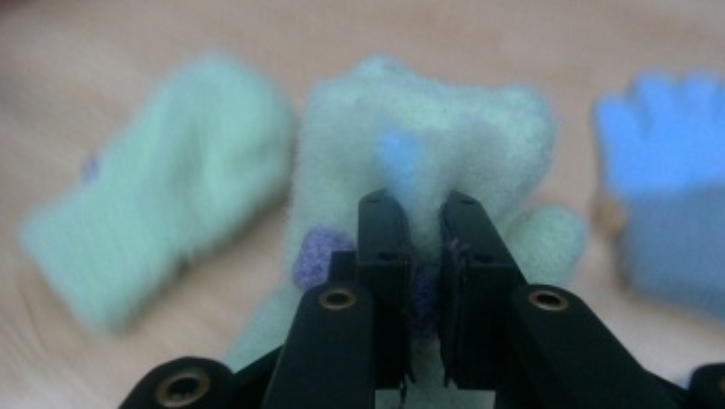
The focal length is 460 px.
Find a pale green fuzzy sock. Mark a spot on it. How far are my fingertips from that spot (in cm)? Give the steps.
Where the fingertips would meet: at (406, 235), depth ≈ 11.2 cm
Pale green fuzzy sock: at (192, 169), depth ≈ 17.0 cm
Ahead = object depth − fingertip depth = 17.0 − 11.2 = 5.8 cm
Right of the fingertips ≈ -7.5 cm
Down from the fingertips ≈ -2.1 cm
Straight-line distance = √(ahead² + right² + down²) = √(5.8² + (-7.5)² + (-2.1)²) = 9.7 cm
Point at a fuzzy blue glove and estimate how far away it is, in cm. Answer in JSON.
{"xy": [700, 150], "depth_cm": 19.5}
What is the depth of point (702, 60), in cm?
24.2
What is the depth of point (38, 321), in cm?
16.1
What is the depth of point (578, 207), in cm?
19.0
